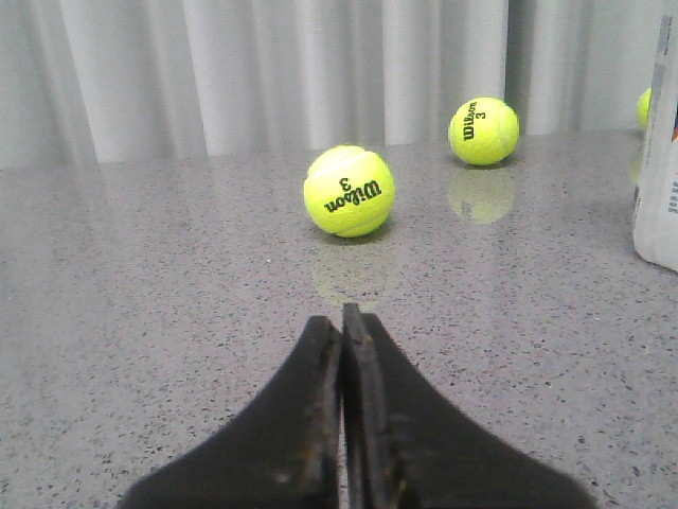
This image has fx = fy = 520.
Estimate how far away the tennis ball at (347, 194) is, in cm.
37.4
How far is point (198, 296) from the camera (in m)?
0.328
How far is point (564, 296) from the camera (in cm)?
29.3
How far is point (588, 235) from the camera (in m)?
0.361
